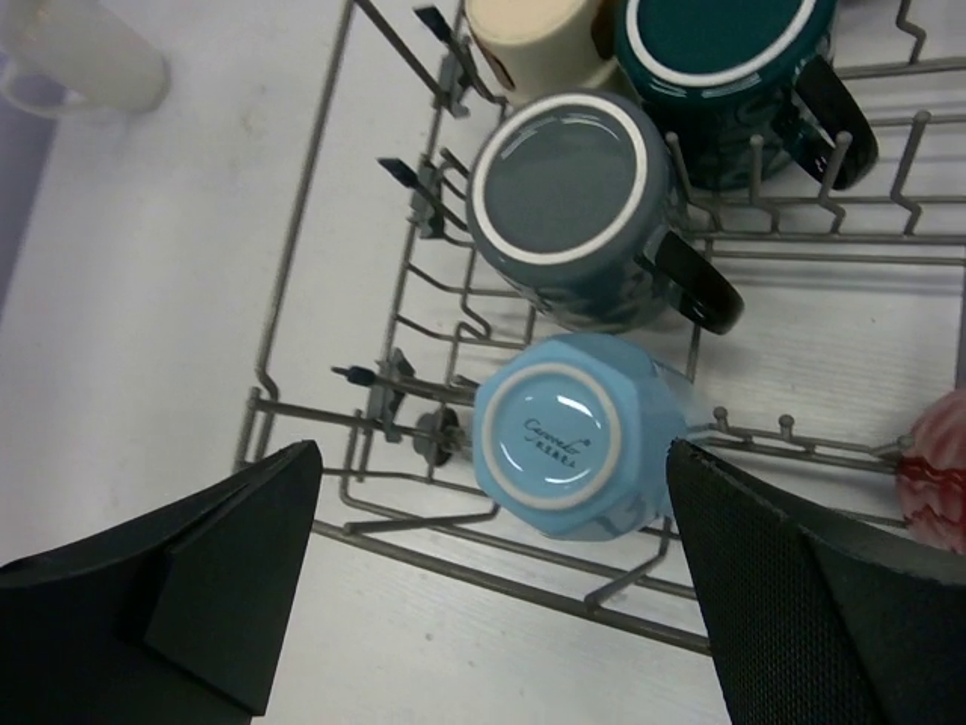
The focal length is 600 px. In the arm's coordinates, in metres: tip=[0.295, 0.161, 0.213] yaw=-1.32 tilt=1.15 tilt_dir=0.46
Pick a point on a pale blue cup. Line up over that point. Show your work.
Pale blue cup: pixel (578, 422)
Spot straight below the gripper: (553, 457)
Error right in the image ≈ 0.009 m
Error up in the image ≈ 0.011 m
Image right, in the arm's axes = (cos(yaw), sin(yaw)) = (cos(-1.32), sin(-1.32)) = (0.248, -0.969)
Image up, in the arm's axes = (-sin(yaw), cos(yaw)) = (0.969, 0.248)
Move = error right × image right + error up × image up = 0.009 × (0.248, -0.969) + 0.011 × (0.969, 0.248) = (0.013, -0.006) m
Target = tip + move = (0.295, 0.161) + (0.013, -0.006) = (0.308, 0.155) m
Length of the move = √(0.013² + (-0.006)²) = 0.014 m
Already lined up (within 0.02 m)? 0.014 < 0.02, so yes
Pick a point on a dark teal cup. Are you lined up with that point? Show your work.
Dark teal cup: pixel (726, 74)
Spot straight below the gripper: (553, 457)
Error right in the image ≈ 0.063 m
Error up in the image ≈ 0.140 m
Image right, in the arm's axes = (cos(yaw), sin(yaw)) = (cos(-1.32), sin(-1.32)) = (0.248, -0.969)
Image up, in the arm's axes = (-sin(yaw), cos(yaw)) = (0.969, 0.248)
Move = error right × image right + error up × image up = 0.063 × (0.248, -0.969) + 0.140 × (0.969, 0.248) = (0.151, -0.026) m
Target = tip + move = (0.295, 0.161) + (0.151, -0.026) = (0.446, 0.135) m
Length of the move = √(0.151² + (-0.026)²) = 0.153 m
Lined up (within 0.02 m)? 0.153 ≥ 0.02, so no
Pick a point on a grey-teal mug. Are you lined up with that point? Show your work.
Grey-teal mug: pixel (575, 200)
Spot straight below the gripper: (553, 457)
Error right in the image ≈ 0.005 m
Error up in the image ≈ 0.099 m
Image right, in the arm's axes = (cos(yaw), sin(yaw)) = (cos(-1.32), sin(-1.32)) = (0.248, -0.969)
Image up, in the arm's axes = (-sin(yaw), cos(yaw)) = (0.969, 0.248)
Move = error right × image right + error up × image up = 0.005 × (0.248, -0.969) + 0.099 × (0.969, 0.248) = (0.097, 0.020) m
Target = tip + move = (0.295, 0.161) + (0.097, 0.020) = (0.392, 0.181) m
Length of the move = √(0.097² + 0.020²) = 0.099 m
Lined up (within 0.02 m)? 0.099 ≥ 0.02, so no
